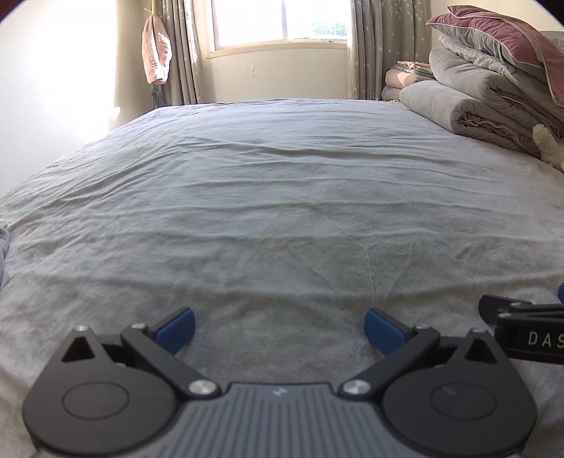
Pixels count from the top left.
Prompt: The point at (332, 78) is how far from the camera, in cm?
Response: 201.3 cm.

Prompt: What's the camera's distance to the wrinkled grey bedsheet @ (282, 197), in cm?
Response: 27.3 cm.

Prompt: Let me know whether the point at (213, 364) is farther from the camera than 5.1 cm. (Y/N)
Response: Y.

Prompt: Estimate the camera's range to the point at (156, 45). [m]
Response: 1.590 m.

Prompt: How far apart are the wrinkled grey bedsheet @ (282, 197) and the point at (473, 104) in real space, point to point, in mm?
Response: 720 mm.

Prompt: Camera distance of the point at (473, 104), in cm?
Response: 52.7 cm.

